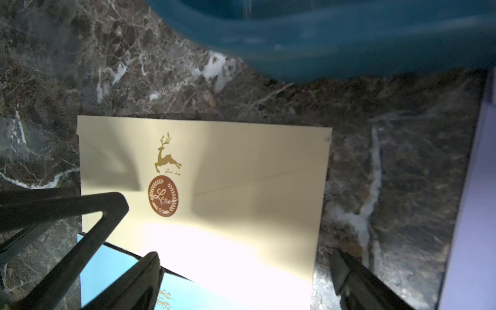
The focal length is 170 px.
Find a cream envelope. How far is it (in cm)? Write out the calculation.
Pixel: (221, 186)
Edges: (196, 281), (204, 121)
Size in the image = √((204 - 196)² + (281 - 121)²) = 160 px
Physical size ≈ 11.4 cm
Depth = focal length · physical size / size in the image = 170 · 11.4 / 160 = 12.1 cm
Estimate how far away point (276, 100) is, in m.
0.101
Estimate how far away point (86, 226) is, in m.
0.174
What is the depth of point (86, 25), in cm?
15.2
